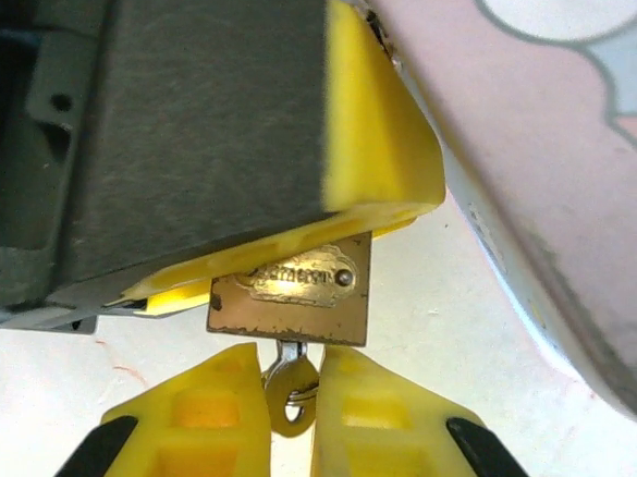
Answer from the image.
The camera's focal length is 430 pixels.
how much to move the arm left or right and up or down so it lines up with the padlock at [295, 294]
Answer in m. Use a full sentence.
Depth aside, aligning with the padlock at [295, 294] needs a move of 0.000 meters right and 0.025 meters up.
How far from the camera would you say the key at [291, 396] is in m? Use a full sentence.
The range from the camera to the key at [291, 396] is 0.082 meters.
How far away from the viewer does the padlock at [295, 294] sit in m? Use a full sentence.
The range from the camera to the padlock at [295, 294] is 0.077 meters.
